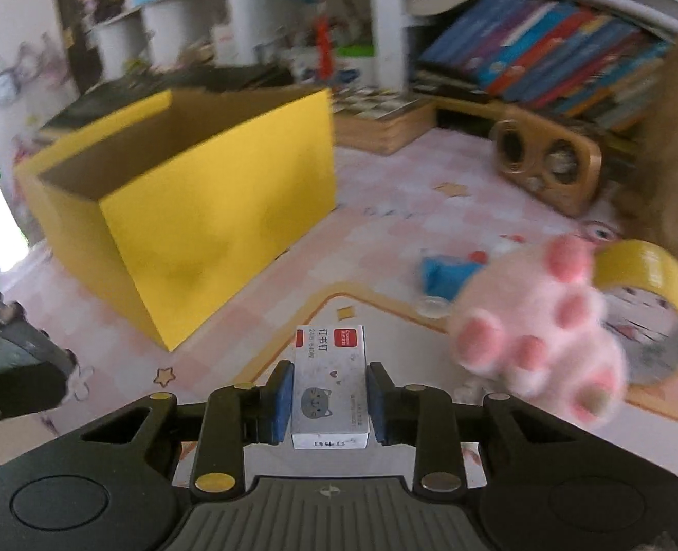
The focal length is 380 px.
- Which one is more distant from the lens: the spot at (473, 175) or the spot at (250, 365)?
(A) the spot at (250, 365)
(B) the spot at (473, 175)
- B
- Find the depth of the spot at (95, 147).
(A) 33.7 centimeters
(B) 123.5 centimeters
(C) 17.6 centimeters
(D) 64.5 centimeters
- A
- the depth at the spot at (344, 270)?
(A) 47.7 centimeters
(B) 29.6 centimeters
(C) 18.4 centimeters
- B
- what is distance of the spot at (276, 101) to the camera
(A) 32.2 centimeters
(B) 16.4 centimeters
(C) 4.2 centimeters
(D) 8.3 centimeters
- A
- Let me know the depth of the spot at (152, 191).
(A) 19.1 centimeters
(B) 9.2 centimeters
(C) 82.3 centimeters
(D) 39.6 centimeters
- A
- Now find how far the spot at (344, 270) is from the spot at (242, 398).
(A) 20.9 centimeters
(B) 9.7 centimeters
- A
